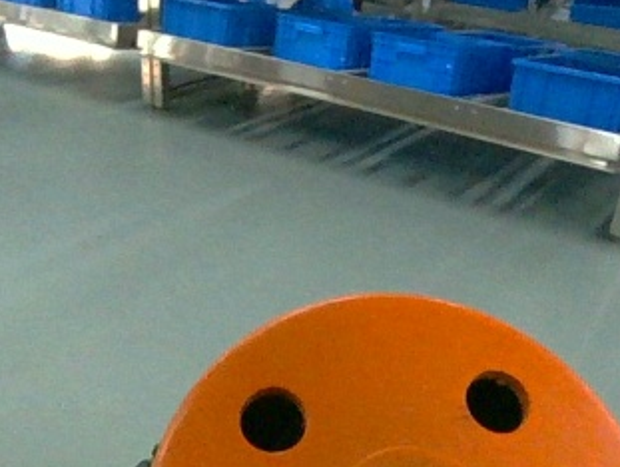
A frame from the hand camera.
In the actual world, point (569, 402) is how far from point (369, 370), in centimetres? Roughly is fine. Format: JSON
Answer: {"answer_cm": 2}
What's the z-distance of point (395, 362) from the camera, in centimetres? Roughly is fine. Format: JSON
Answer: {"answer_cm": 7}
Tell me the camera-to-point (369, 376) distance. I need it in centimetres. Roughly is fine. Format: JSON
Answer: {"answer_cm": 7}
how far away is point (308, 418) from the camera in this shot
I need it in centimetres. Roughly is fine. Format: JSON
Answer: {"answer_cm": 7}
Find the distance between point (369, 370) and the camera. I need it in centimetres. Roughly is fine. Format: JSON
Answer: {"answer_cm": 7}
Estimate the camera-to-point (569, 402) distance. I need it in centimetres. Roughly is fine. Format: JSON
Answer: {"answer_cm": 7}
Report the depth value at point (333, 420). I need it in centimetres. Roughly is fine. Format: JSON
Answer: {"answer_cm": 7}
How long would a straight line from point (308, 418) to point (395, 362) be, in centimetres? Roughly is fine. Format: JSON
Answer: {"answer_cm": 1}
